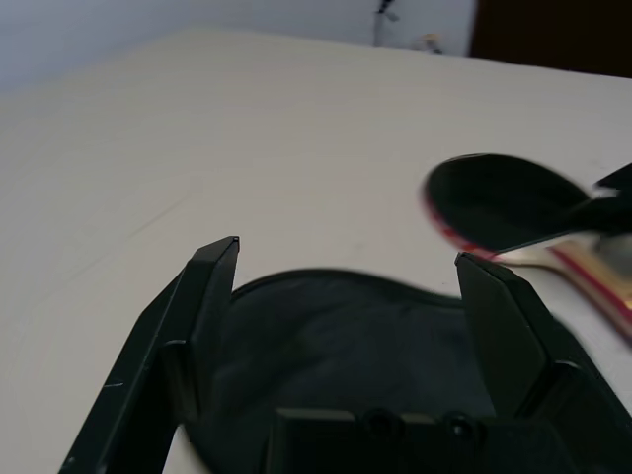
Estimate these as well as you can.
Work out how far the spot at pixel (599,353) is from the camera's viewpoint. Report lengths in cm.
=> 26.5 cm
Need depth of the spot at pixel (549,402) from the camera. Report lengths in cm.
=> 8.2 cm
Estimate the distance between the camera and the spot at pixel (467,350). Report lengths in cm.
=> 27.3 cm
